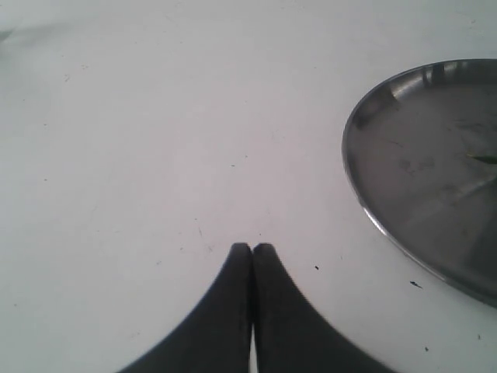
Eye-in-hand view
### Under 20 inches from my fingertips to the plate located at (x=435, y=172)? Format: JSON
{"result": true}

